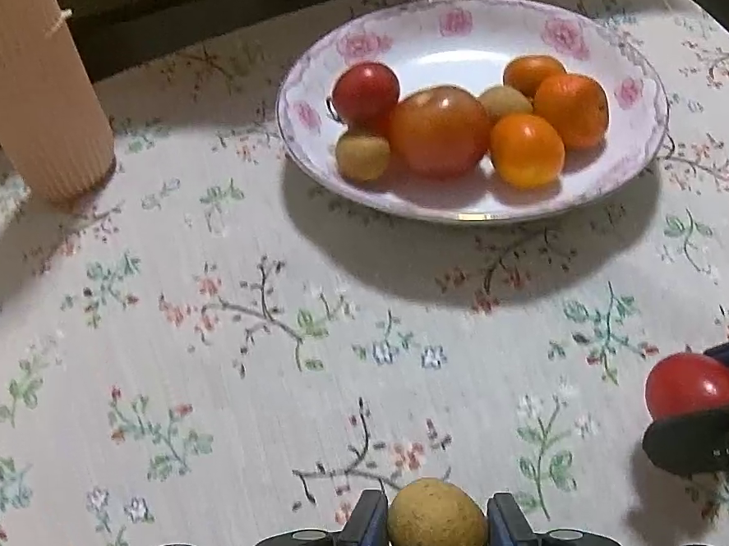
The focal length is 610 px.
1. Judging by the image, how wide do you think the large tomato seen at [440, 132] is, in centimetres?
4.2cm
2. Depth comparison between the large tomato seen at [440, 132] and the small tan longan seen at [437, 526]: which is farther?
the large tomato
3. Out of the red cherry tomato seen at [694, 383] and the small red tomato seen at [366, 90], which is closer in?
the red cherry tomato
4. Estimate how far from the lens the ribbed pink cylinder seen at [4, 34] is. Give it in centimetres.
19.1cm
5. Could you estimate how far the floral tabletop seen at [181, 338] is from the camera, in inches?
9.3in
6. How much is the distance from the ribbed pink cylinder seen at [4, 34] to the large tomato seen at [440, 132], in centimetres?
20.6cm
